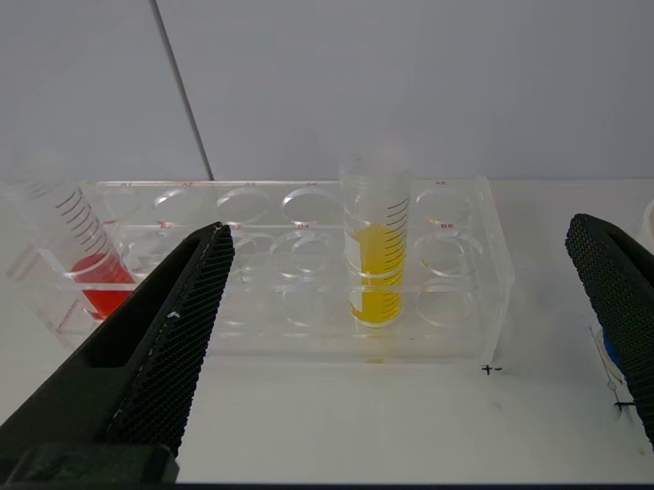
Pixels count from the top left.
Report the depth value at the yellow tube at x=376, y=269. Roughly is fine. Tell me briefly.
Along the camera's viewing axis, the yellow tube at x=376, y=269 is 20 centimeters out.
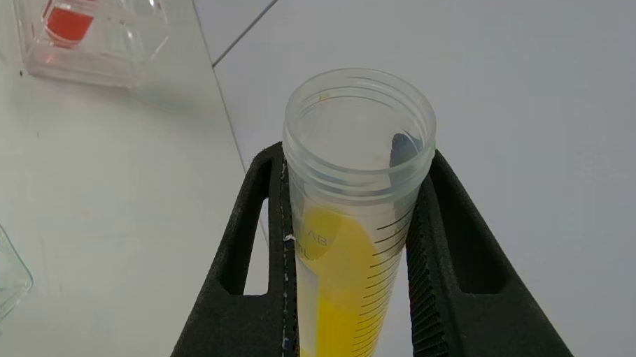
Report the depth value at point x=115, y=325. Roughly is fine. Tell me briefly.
Along the camera's viewing axis, point x=115, y=325 is 28 centimeters out.
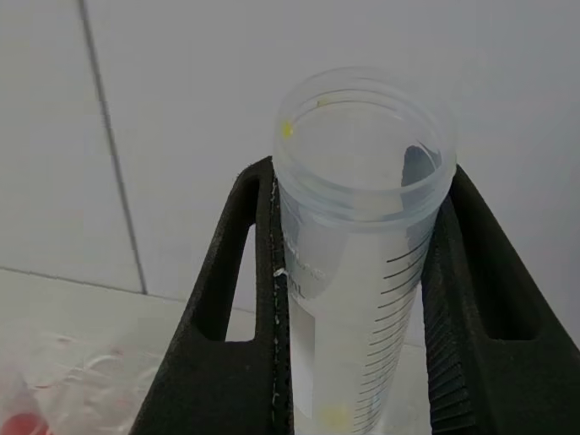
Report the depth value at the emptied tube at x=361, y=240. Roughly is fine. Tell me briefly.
Along the camera's viewing axis, the emptied tube at x=361, y=240 is 14 centimeters out.
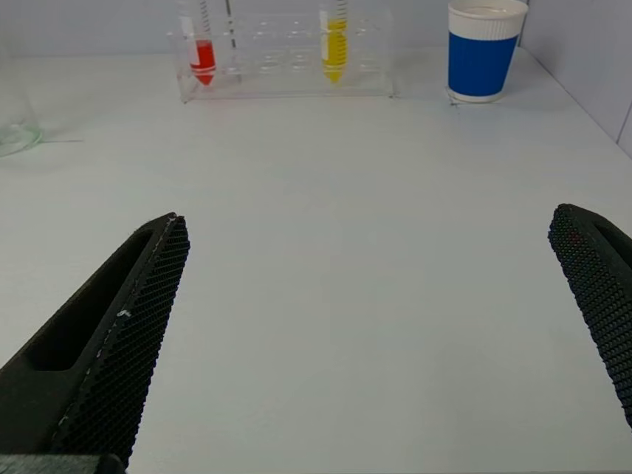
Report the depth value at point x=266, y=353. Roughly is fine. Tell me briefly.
Along the camera's viewing axis, point x=266, y=353 is 26 centimeters out.
